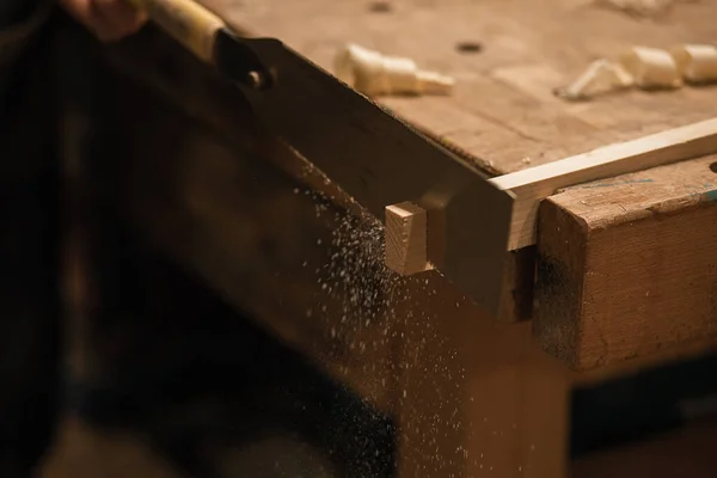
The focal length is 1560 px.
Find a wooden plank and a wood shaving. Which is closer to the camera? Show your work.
Wooden plank: pixel (406, 238), depth ≈ 89.8 cm
Wood shaving: pixel (387, 73), depth ≈ 109.8 cm
Comparison: 89.8 < 109.8
Closer: wooden plank
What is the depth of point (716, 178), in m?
0.926
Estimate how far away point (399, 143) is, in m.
0.904
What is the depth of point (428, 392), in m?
1.000
